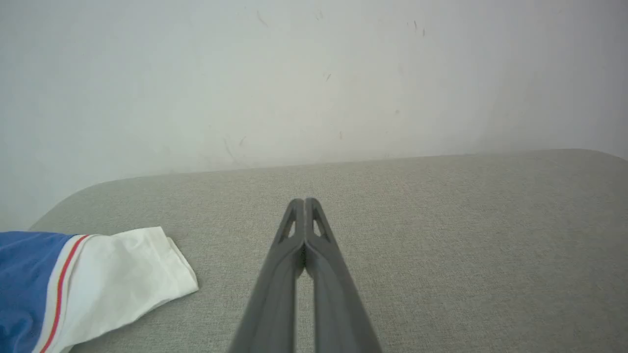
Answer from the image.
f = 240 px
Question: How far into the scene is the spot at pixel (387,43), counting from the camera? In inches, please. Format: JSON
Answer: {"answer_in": 17.7}

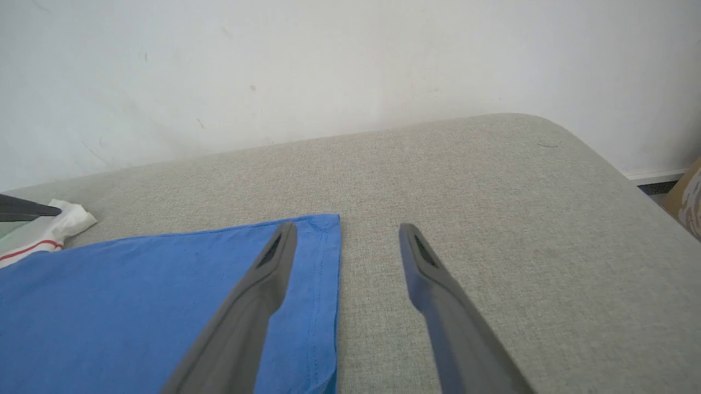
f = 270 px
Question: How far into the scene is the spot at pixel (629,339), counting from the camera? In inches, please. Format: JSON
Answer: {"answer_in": 6.0}

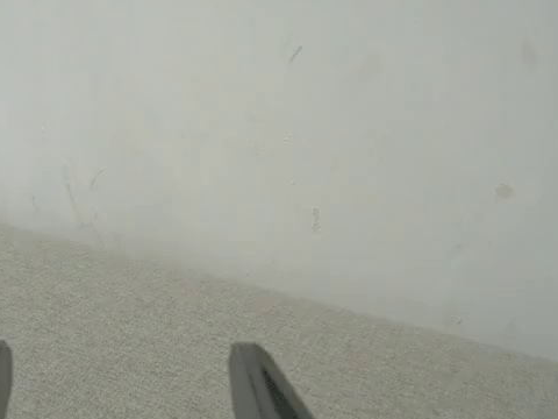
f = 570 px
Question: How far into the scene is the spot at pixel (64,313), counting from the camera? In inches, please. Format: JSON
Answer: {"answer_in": 12.5}

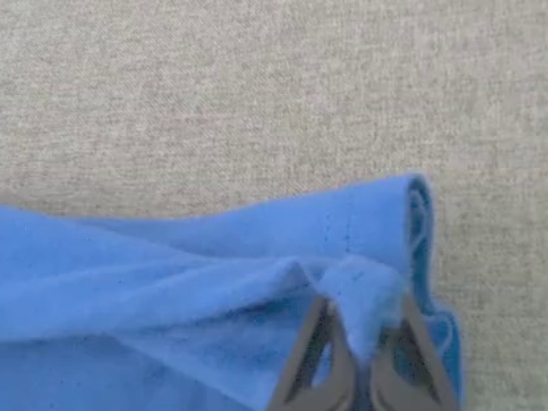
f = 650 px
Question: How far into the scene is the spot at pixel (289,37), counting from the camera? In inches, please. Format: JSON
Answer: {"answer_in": 7.5}

